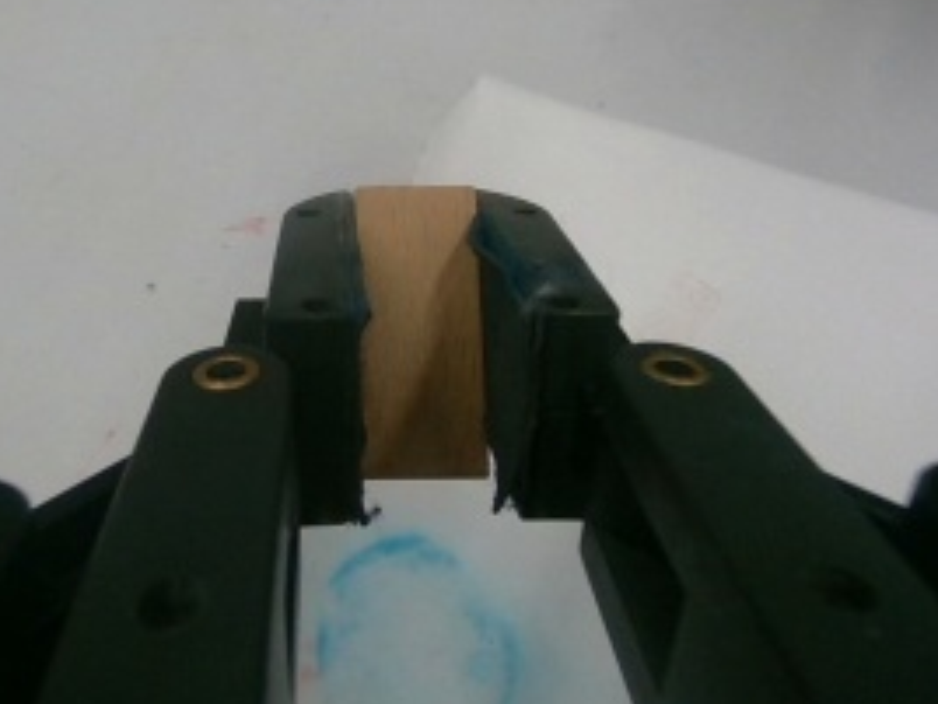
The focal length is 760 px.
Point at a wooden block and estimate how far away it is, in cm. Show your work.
Position in the image: (425, 337)
Edges: (416, 186), (427, 473)
Size in the image = sqrt((427 - 416)^2 + (473 - 186)^2) = 287 px
Physical size ≈ 3.8 cm
Distance from the camera = focal length * physical size / size in the image = 760 * 3.8 / 287 = 10.1 cm
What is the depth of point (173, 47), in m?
0.252
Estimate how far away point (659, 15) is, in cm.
23.7
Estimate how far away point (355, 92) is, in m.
0.238
